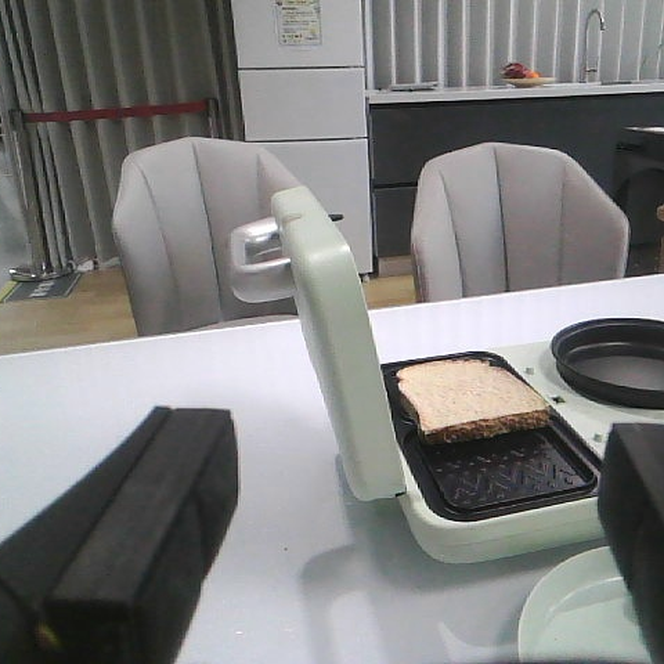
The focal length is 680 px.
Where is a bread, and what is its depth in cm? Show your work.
Position in the image: (459, 400)
Endpoints: (406, 406), (532, 389)
Size in the image = √((532 - 406)² + (406 - 389)²) = 127 px
Physical size ≈ 10.6 cm
Distance = focal length × physical size / size in the image = 680 × 10.6 / 127 = 56.8 cm
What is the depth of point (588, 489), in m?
0.461
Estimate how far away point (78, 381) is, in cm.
77.3
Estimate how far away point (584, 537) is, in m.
0.461
